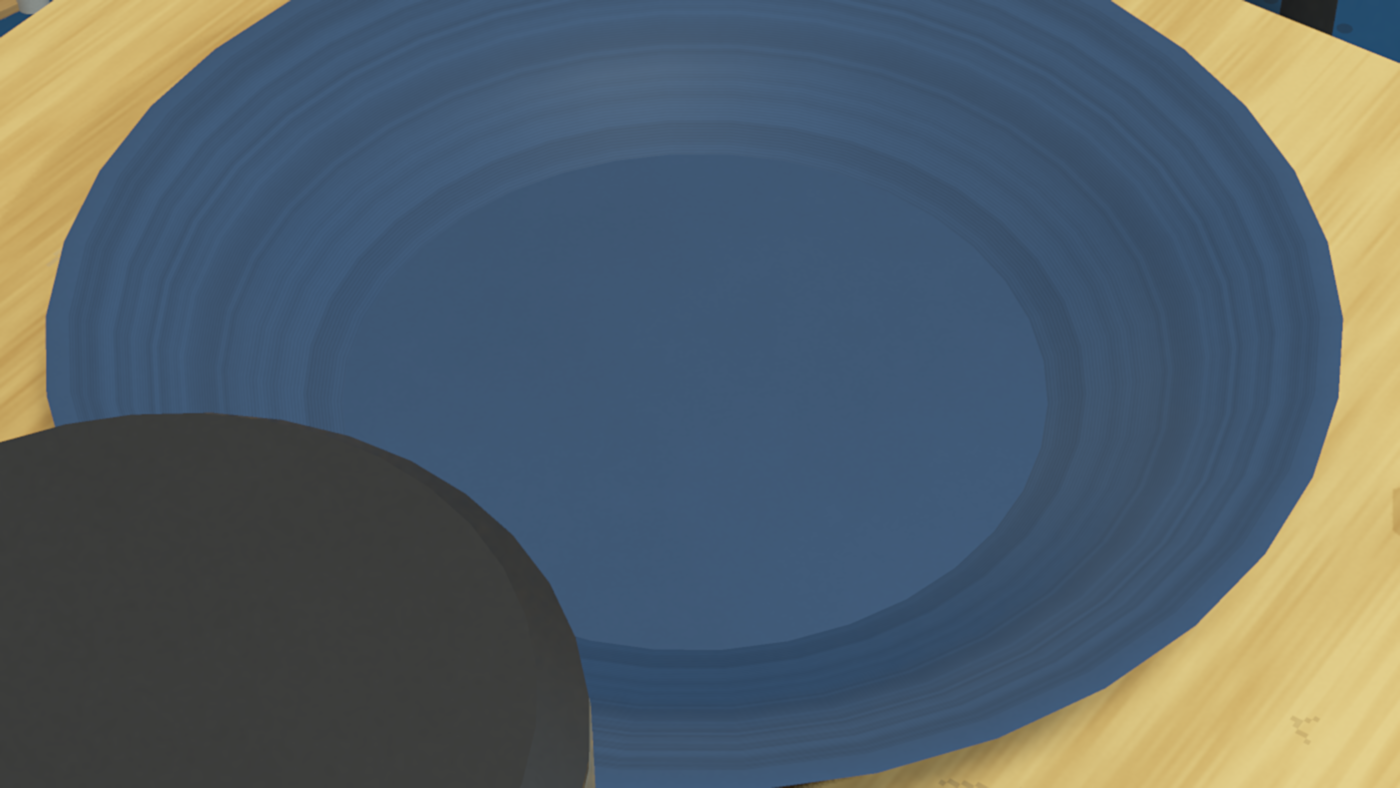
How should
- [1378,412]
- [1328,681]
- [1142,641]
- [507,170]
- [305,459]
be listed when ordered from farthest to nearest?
[507,170]
[1378,412]
[1328,681]
[1142,641]
[305,459]

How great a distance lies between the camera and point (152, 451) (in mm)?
259

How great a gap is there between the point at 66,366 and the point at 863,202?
4.72 inches

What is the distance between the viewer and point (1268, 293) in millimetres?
403

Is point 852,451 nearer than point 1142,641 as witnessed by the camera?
No

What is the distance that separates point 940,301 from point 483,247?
0.066 metres

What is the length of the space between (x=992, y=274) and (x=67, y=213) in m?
0.137

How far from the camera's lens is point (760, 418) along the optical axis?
41.0cm

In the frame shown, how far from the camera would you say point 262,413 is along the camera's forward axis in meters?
0.405

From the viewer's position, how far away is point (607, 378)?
0.416 m

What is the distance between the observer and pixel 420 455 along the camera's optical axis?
40.6cm

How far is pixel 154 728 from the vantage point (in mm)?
238

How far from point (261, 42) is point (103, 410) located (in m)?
0.075

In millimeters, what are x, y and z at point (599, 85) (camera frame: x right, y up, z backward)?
(-15, 46, -453)

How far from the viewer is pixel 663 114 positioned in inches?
17.79

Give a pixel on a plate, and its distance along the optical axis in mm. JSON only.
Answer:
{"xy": [750, 336], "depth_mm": 422}

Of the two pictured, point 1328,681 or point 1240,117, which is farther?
point 1240,117

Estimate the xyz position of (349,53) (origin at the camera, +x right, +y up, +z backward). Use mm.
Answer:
(-52, 50, -444)
